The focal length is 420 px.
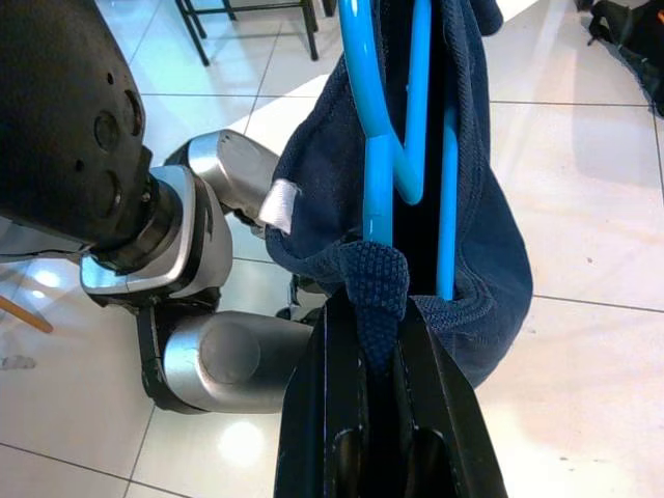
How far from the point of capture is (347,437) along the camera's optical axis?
0.061 m

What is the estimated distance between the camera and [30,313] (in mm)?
1044

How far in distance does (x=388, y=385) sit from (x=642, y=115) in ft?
3.863

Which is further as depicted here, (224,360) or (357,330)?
(224,360)

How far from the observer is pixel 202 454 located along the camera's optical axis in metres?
0.857

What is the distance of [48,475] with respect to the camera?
2.922 ft

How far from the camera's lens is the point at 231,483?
0.827 m

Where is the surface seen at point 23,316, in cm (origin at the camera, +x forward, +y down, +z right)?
(102.8, 19.0, -76.8)

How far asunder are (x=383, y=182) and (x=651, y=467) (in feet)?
2.914

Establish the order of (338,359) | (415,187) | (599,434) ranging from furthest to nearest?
(599,434), (415,187), (338,359)

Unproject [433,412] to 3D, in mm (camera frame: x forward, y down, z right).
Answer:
(64, 26, 16)

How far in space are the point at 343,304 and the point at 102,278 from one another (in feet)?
0.967

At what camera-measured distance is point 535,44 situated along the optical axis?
3.622 ft

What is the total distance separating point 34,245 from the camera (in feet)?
0.812

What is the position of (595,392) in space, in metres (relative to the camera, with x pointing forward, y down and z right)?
(0.758, 0.279, 0.481)

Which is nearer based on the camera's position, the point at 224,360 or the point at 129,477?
the point at 224,360

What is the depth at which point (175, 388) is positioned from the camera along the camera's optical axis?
33.6cm

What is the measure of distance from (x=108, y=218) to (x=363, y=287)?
0.190 m

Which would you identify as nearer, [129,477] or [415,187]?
[415,187]

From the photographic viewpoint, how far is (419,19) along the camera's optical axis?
0.133 meters

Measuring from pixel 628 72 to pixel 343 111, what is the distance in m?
1.184

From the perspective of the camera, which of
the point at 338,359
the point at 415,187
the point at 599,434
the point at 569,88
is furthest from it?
the point at 569,88

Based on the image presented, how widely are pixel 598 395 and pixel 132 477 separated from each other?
36.78 inches
